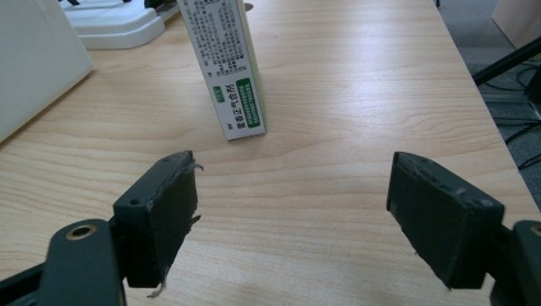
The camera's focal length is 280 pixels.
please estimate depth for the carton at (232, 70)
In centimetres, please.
15.8 cm.
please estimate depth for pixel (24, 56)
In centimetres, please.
22.7 cm.
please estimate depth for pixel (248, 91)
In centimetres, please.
16.7 cm.
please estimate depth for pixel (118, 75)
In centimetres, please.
28.5 cm.
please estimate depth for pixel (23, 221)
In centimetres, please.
16.3 cm.
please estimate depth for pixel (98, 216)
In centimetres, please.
15.9 cm.
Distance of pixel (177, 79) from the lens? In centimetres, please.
26.3 cm.
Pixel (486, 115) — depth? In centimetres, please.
17.8 cm.
